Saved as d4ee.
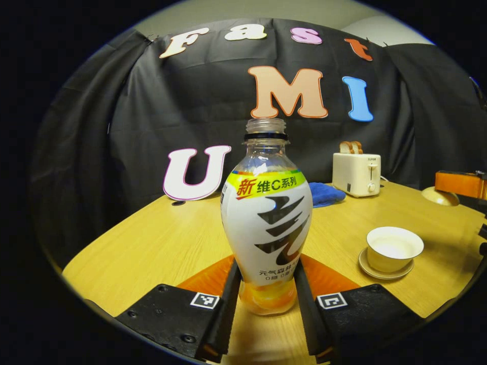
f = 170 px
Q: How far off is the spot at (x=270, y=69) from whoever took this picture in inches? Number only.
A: 25.4
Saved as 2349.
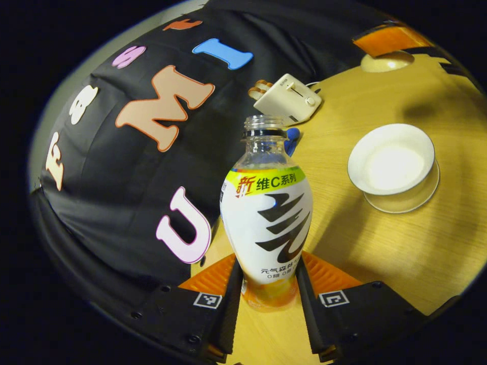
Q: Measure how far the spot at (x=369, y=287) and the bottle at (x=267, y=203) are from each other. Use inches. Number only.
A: 3.3
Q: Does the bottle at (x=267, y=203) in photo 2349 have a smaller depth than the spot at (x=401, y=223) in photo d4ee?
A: yep
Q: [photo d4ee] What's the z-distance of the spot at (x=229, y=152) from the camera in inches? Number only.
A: 29.1
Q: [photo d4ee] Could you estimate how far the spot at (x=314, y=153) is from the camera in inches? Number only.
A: 28.6
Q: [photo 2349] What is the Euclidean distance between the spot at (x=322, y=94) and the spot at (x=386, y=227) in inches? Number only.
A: 25.2
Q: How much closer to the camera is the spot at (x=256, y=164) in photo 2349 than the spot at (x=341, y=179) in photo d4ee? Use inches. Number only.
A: 18.1
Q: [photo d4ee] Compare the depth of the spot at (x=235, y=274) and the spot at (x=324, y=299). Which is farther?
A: spot at (x=235, y=274)
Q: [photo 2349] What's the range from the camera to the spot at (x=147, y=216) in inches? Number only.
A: 26.0
